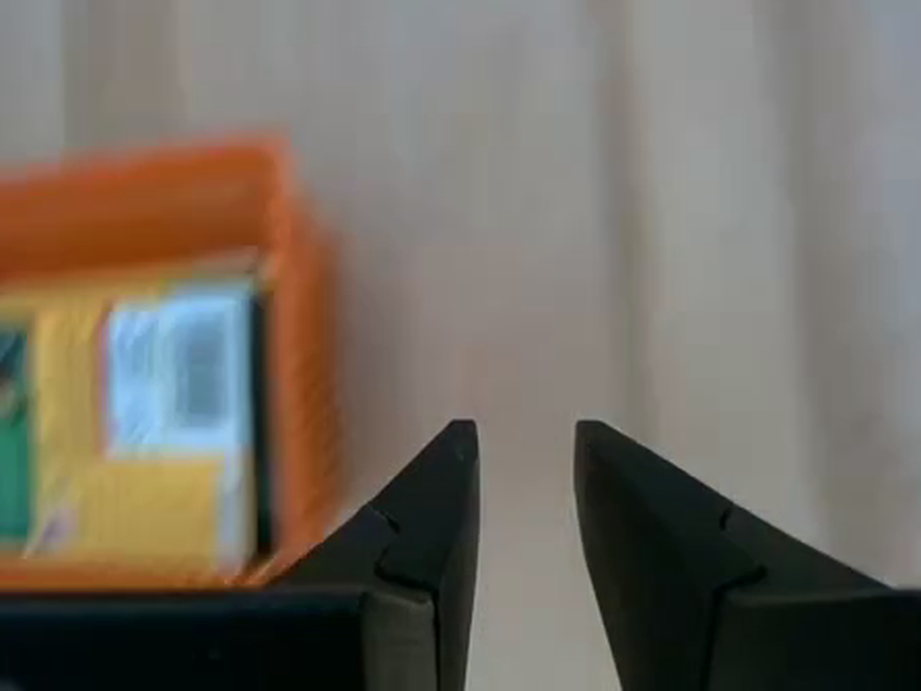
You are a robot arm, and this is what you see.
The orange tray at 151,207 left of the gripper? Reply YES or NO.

YES

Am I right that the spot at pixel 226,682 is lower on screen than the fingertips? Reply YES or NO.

YES.

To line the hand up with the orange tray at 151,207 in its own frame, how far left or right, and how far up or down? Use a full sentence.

To line the gripper up with the orange tray at 151,207 in its own frame, it should move 92 mm to the left and 25 mm up.

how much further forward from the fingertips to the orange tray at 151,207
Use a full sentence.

Projected onto the approach axis, the distance from the fingertips to the orange tray at 151,207 comes to 79 mm.

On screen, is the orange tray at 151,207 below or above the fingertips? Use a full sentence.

In the picture, the orange tray at 151,207 is above the fingertips.

